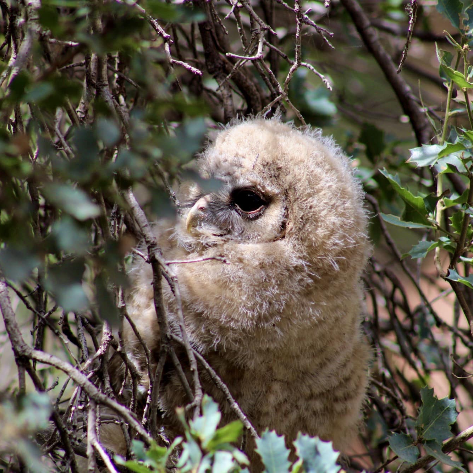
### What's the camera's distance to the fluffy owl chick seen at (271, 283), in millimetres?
480 millimetres

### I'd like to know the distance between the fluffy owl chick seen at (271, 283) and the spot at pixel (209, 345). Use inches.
2.0 inches

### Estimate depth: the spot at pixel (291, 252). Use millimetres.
487 millimetres

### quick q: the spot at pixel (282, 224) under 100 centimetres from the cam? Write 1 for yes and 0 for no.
1

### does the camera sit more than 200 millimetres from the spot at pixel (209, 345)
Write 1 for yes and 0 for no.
1

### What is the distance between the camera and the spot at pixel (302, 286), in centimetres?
48.6 centimetres

